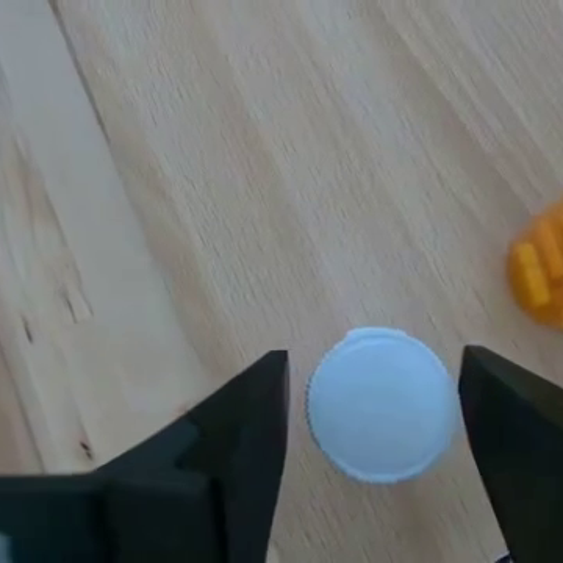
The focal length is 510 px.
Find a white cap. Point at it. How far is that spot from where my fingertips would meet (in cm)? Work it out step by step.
Where the fingertips would meet: pixel (380, 371), depth ≈ 10.9 cm
White cap: pixel (383, 405), depth ≈ 9.0 cm
Forward = object depth - fingertip depth = 9.0 - 10.9 = -1.9 cm
Right of the fingertips ≈ -0.1 cm
Down from the fingertips ≈ 0.3 cm
Straight-line distance = √(forward² + right² + down²) = √((-1.9)² + (-0.1)² + 0.3²) = 1.9 cm
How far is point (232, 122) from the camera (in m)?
0.166
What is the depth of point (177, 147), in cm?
16.3
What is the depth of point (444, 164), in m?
0.166
